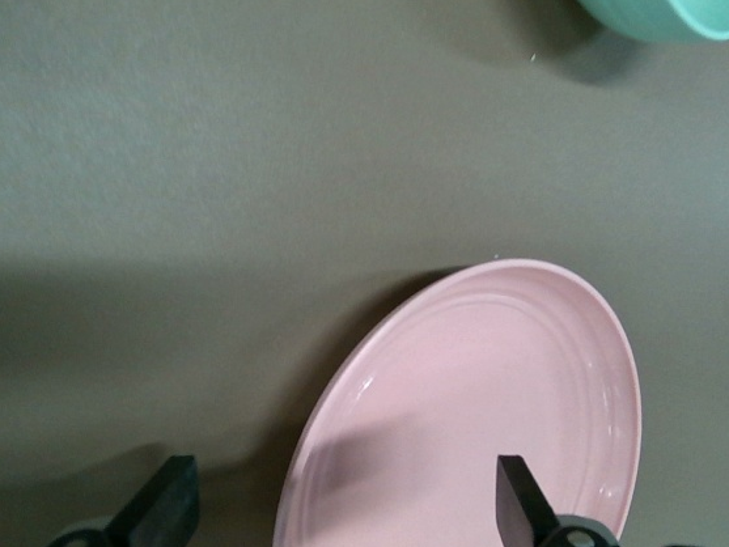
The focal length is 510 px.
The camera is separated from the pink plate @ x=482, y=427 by 22.7 centimetres.
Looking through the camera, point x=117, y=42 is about 14.4 centimetres away.
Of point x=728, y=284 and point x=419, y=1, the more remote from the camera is point x=728, y=284.
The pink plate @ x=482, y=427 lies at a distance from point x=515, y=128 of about 13.6 centimetres.
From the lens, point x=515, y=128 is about 22.7 centimetres away.
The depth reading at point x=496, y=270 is 19.4 centimetres.
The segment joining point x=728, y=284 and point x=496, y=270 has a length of 25.8 centimetres.
